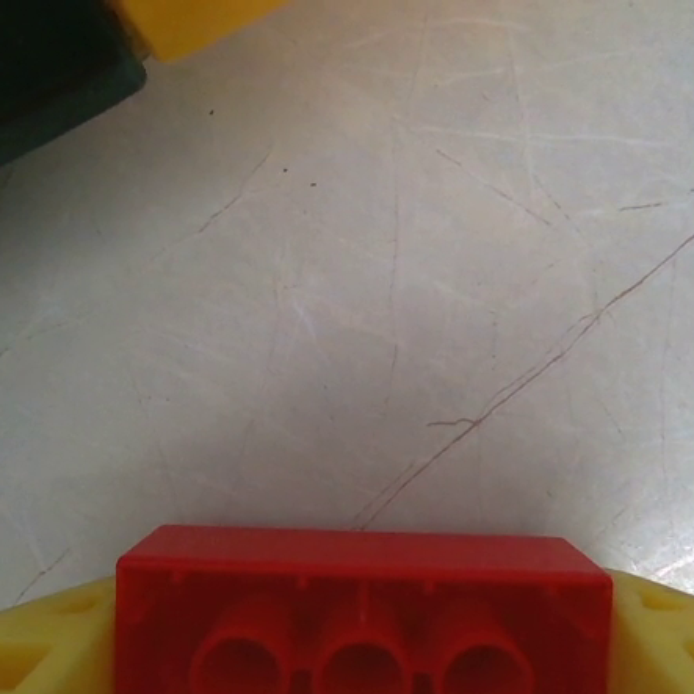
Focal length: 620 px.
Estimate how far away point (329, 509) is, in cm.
10.1
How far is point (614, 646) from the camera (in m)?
0.078
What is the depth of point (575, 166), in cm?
10.0
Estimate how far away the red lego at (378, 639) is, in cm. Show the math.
Actual span ≈ 6.4 cm
Edge pixels: (116, 639), (608, 639)
Span in pixels = 608 - 116 = 492 px
Depth = focal length * actual span / span in pixels = 620 * 6.4 / 492 = 8.1 cm
